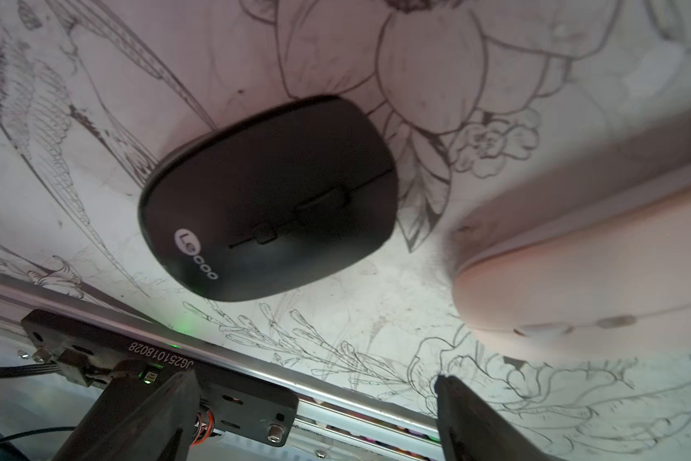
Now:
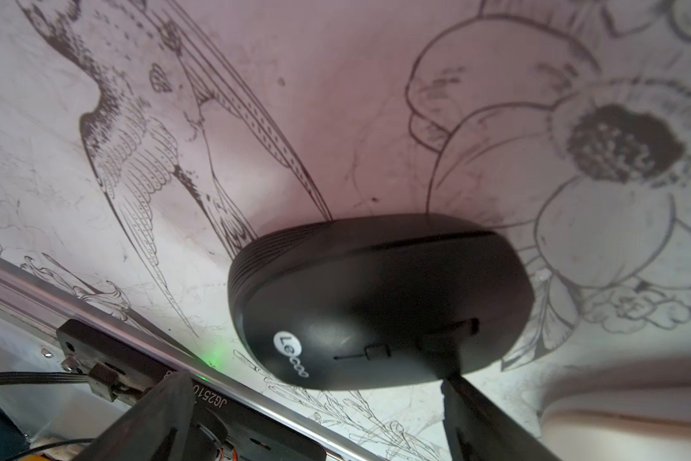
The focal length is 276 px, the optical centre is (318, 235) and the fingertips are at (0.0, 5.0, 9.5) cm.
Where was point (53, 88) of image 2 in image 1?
out of view
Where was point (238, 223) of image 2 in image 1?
[140, 153]
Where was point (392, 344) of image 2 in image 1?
[275, 221]
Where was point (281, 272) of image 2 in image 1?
[164, 173]
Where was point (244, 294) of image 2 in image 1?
[140, 205]
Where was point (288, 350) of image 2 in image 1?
[190, 248]
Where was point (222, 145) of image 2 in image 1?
[100, 71]
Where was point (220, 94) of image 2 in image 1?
[81, 16]
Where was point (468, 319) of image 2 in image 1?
[336, 185]
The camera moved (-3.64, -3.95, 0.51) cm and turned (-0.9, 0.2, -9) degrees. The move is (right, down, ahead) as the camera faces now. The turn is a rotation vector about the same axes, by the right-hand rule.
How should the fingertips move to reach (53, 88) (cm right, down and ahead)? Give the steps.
In image 1: out of view, so can't triangulate
Estimated depth ≈ 9.8 cm
Right of the camera ≈ -9.4 cm
Down from the camera ≈ -4.9 cm
From the fingertips = (right, down, depth) - fingertips = (-9.4, -4.9, 9.8) - (0.0, 5.0, 9.5) = (-9.4, -9.9, 0.3) cm
Between the fingers? no
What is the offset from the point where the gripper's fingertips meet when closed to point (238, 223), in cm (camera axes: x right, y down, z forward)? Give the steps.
In image 1: (140, 153)
Lens distortion: small
With the camera's turn undone = (140, 153) rotated by (0.9, -0.2, 9) degrees = (153, 121)
Parallax in y = 121 - 223 = -102 px
Pixels from centre = 121 - 235 = -114 px
Depth = (focal length * move down - pixels from centre * move ahead) / parallax = (276 * (-3.95) - (-114) * 0.51) / (-102) = (-1090.2 - (-58.14)) / (-102) = -1032.06 / (-102) = 10.1 cm
Right of the camera = (x - centre x) * depth / focal length = (238 - 318) * 10.1 / 276 = -2.9 cm
Down from the camera = (y - centre y) * depth / focal length = (223 - 235) * 10.1 / 276 = -0.4 cm
From the fingertips = (right, down, depth) - fingertips = (-2.9, -0.4, 10.1) - (0.0, 5.0, 9.5) = (-2.9, -5.4, 0.6) cm
Between the fingers? no
